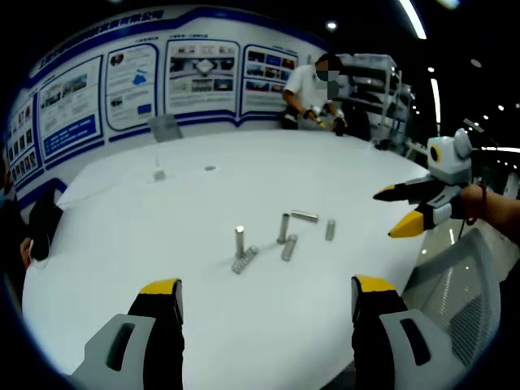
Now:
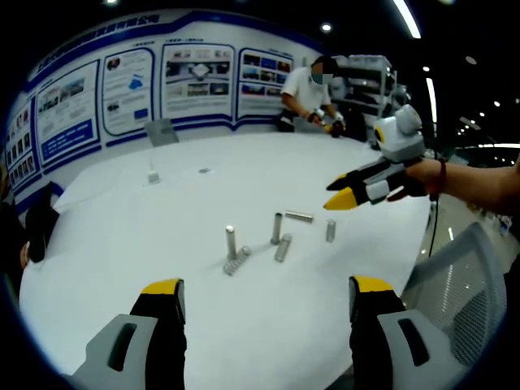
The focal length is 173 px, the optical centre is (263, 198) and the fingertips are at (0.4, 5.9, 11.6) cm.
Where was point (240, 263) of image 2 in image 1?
[248, 262]
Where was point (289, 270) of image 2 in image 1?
[295, 268]
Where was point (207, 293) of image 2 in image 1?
[215, 291]
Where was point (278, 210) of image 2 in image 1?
[285, 211]
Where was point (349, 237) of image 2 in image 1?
[352, 237]
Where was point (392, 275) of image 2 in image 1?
[394, 274]
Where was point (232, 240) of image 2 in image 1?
[241, 239]
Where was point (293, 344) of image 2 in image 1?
[297, 341]
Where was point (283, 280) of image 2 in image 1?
[289, 279]
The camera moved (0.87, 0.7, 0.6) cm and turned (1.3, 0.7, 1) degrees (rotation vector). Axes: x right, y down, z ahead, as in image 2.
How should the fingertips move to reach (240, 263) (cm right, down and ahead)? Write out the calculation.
Same point in image 1: (248, 262)
Lens distortion: small
Corrected for the turn = (248, 262) rotated by (-1.3, -0.7, -1) degrees = (247, 267)
Parallax in x = 247 − 240 = 7 px, too small to triangulate
Estimated depth ≈ 24.5 cm
Right of the camera ≈ -3.5 cm
Down from the camera ≈ 9.7 cm
Offset = (right, down, depth) − fingertips = (-3.5, 9.7, 24.5) − (0.4, 5.9, 11.6) = (-3.9, 3.8, 12.9) cm
If I closed now, would that point be between the fingertips? no
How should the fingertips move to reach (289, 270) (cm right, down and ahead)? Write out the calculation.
Same point in image 1: (295, 268)
Lens distortion: small
Corrected for the turn = (295, 268) rotated by (-1.3, -0.7, -1) degrees = (294, 272)
Parallax in x = 294 − 289 = 5 px, too small to triangulate
Estimated depth ≈ 23.9 cm
Right of the camera ≈ 3.8 cm
Down from the camera ≈ 10.6 cm
Offset = (right, down, depth) − fingertips = (3.8, 10.6, 23.9) − (0.4, 5.9, 11.6) = (3.4, 4.7, 12.3) cm
If I closed now, would that point be between the fingertips? no
